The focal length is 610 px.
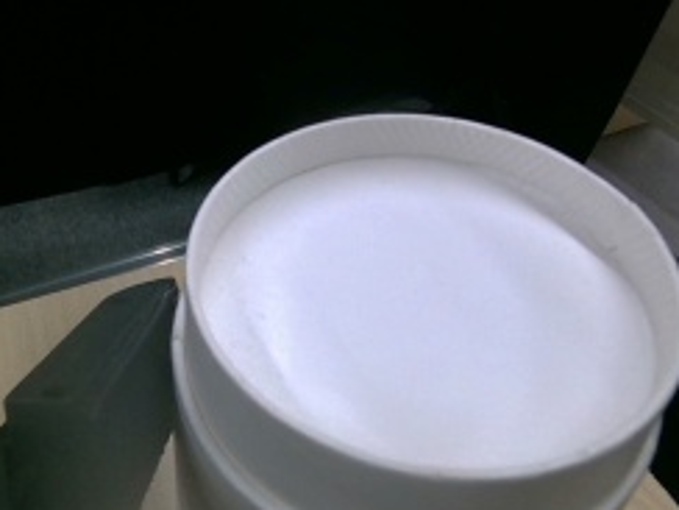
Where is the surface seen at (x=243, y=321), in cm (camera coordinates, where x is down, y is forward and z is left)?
(0.8, 7.5, 1.2)

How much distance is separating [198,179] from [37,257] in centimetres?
46.8

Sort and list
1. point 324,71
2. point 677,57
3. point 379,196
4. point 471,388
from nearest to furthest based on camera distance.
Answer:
point 471,388, point 379,196, point 324,71, point 677,57

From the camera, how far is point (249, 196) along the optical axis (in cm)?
8.9

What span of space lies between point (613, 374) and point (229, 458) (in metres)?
0.05

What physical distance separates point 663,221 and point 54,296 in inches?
65.13

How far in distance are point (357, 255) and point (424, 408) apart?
0.03 meters

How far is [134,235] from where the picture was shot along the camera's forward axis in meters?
1.54

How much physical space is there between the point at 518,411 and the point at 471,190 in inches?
1.48

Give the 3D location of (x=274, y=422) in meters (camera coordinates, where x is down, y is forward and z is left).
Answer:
(0.017, 0.061, 0.007)

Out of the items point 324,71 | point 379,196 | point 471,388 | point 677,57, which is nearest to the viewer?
point 471,388

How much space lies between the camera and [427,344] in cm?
7.6

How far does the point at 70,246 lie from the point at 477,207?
1.57m

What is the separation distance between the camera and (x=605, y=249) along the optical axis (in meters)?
0.09

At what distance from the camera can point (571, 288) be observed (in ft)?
0.27

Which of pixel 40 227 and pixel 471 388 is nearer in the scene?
pixel 471 388

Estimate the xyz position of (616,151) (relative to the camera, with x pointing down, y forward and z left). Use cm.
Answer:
(-31.7, 187.5, -85.5)

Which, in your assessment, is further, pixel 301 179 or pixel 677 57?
pixel 677 57

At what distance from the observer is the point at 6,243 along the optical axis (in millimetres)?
1494

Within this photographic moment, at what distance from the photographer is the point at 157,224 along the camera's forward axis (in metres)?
1.57

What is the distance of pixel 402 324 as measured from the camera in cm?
7.8

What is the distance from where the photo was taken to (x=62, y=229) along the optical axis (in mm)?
1539
